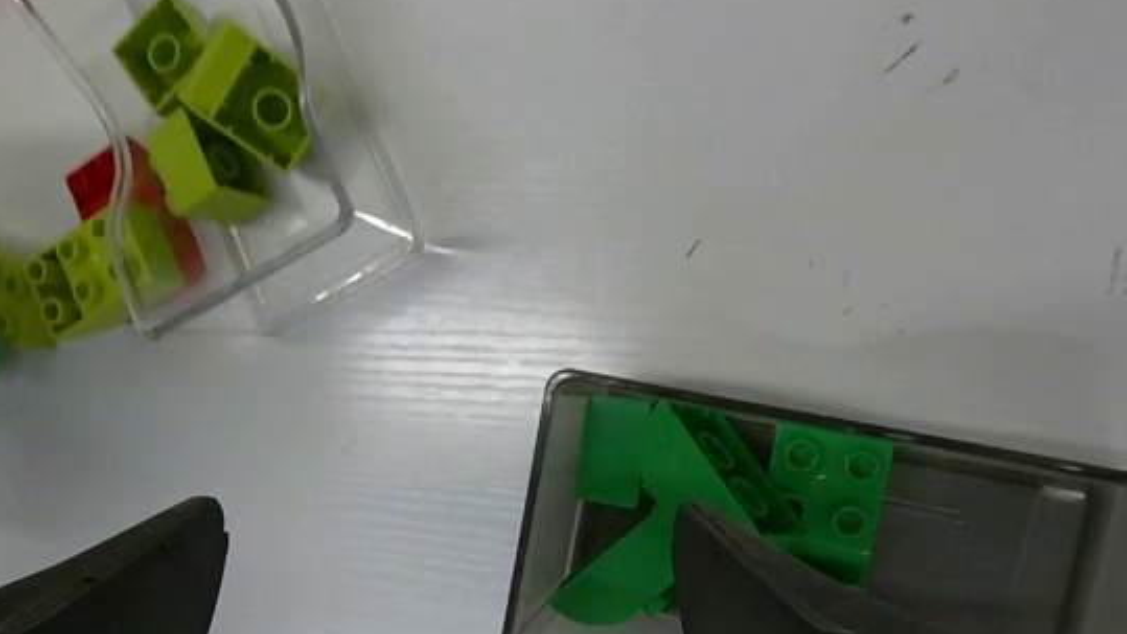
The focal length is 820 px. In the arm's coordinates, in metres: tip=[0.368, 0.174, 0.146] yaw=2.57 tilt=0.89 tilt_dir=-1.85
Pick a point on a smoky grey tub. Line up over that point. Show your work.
Smoky grey tub: at (1023, 549)
Going straight down, the gripper lands at: (569, 470)
Offset right in the picture ≈ 0.127 m
Offset up in the picture ≈ -0.022 m
Picture right, in the arm's axes = (cos(yaw), sin(yaw)) = (cos(2.57), sin(2.57)) = (-0.841, 0.541)
Picture up, in the arm's axes = (-sin(yaw), cos(yaw)) = (-0.541, -0.841)
Move = offset right × picture right + offset up × picture up = 0.127 × (-0.841, 0.541) + (-0.022) × (-0.541, -0.841) = (-0.095, 0.087) m
Goal = tip + move = (0.368, 0.174) + (-0.095, 0.087) = (0.273, 0.261) m
Distance to move = √((-0.095)² + 0.087²) = 0.129 m
Lined up before the move (within 0.02 m)? 0.129 ≥ 0.02, so no
